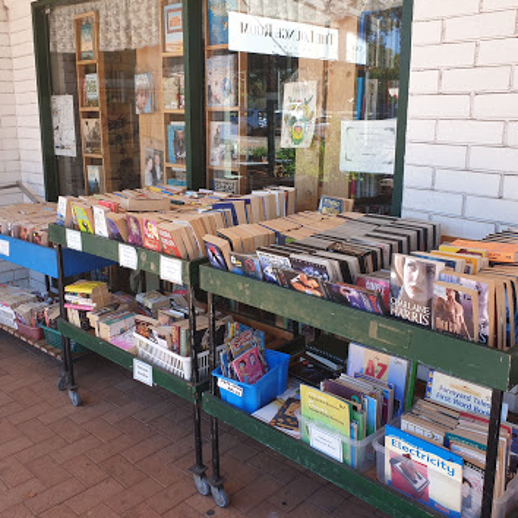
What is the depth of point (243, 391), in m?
2.541
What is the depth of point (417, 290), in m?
1.753
